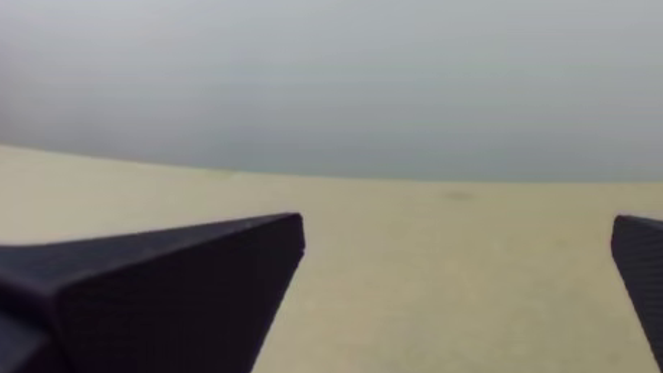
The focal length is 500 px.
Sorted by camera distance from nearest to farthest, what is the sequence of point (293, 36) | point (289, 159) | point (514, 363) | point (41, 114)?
point (514, 363), point (293, 36), point (289, 159), point (41, 114)

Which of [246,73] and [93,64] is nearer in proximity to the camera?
[246,73]

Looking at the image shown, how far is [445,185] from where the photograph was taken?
0.54 meters

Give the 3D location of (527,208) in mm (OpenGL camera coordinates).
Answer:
(192, -26, -466)

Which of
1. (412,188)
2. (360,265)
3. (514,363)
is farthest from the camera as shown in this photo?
(412,188)

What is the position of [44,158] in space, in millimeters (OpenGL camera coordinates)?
(-490, 23, -735)

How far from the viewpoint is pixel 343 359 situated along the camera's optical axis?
0.981ft

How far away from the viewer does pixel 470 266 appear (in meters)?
0.38

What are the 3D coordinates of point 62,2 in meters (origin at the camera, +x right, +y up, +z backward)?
(-0.541, 0.313, -0.812)

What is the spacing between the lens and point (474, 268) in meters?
0.38

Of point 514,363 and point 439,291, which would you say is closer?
point 514,363

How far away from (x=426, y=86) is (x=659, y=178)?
1.171 feet

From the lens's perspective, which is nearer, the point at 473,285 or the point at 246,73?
the point at 473,285

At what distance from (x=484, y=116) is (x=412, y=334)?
1.323 feet

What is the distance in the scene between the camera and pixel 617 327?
278 millimetres

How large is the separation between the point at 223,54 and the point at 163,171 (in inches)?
8.07

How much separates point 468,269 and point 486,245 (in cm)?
4.4

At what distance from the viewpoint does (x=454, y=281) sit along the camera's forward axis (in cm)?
36.7

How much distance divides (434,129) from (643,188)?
0.962ft

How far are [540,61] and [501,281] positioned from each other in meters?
0.35

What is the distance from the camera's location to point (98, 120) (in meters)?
0.87

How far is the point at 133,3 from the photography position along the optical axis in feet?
2.48

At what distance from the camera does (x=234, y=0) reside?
27.29 inches
